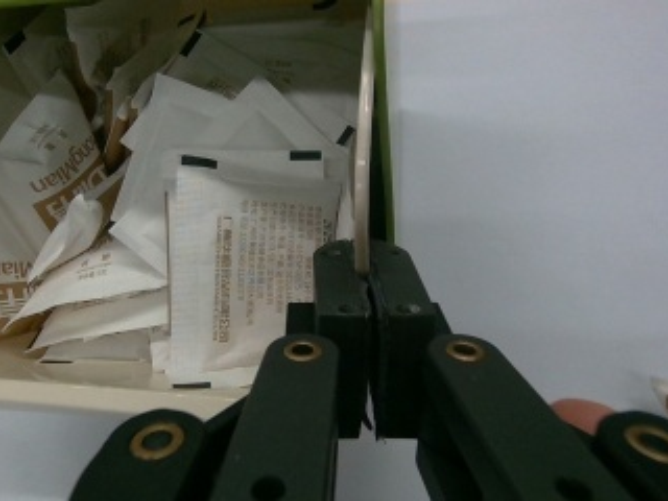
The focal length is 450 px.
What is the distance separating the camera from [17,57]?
0.157 meters

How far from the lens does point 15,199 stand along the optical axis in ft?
0.480

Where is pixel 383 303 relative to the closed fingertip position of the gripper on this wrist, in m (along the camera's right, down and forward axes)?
(0.003, 0.001, -0.030)

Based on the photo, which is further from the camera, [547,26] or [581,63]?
[547,26]

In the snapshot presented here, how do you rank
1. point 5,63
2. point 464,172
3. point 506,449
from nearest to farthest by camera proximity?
point 506,449, point 5,63, point 464,172

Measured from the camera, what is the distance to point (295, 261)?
13.4cm

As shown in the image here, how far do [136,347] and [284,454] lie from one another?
122 mm

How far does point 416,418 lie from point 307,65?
139 mm

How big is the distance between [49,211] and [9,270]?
26 mm

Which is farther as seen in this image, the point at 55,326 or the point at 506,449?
the point at 55,326

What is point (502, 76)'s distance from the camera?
0.265 metres

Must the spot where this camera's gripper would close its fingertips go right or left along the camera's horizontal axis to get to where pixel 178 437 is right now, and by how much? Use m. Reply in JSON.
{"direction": "left", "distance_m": 0.025}

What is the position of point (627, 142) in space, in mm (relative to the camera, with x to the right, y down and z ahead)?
(143, -52, 224)

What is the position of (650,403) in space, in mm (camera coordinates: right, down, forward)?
(108, 52, 157)

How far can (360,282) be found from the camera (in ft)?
0.294

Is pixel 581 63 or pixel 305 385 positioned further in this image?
pixel 581 63

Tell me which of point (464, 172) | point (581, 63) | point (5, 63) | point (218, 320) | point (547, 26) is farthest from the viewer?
point (547, 26)

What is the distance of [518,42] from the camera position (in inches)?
11.11

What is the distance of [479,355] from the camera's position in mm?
71

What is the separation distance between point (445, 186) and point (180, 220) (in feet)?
0.457

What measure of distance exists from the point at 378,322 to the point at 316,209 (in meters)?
0.062

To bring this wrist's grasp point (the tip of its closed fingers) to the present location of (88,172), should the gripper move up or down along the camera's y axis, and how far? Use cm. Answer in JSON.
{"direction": "up", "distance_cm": 3.9}

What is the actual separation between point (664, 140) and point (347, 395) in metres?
0.227

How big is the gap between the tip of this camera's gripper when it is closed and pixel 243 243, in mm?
37

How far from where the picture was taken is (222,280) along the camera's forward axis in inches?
5.07

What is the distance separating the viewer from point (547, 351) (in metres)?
0.171

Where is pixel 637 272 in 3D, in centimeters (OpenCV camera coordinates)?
(12.2, 0.9, 18.5)
